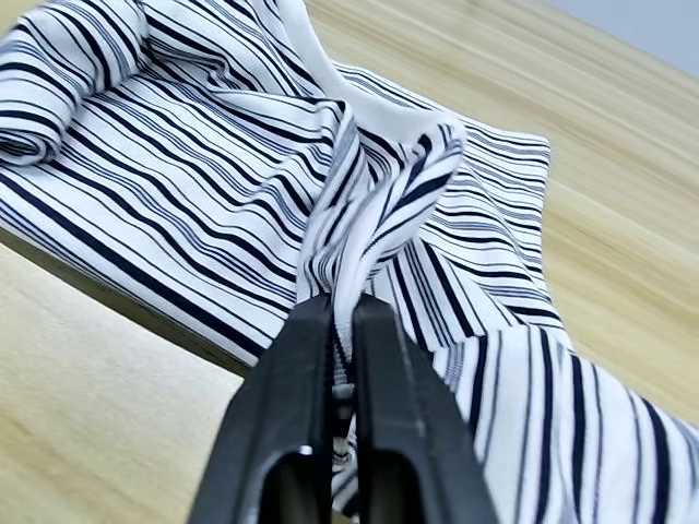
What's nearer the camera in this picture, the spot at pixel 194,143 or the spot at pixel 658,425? the spot at pixel 658,425
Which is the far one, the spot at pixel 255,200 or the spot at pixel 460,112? the spot at pixel 460,112
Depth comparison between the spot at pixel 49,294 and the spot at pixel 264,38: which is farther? the spot at pixel 264,38
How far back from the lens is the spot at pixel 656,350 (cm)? around 15.8 centimeters
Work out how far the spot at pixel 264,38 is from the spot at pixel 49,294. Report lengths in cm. around 15.4 centimeters
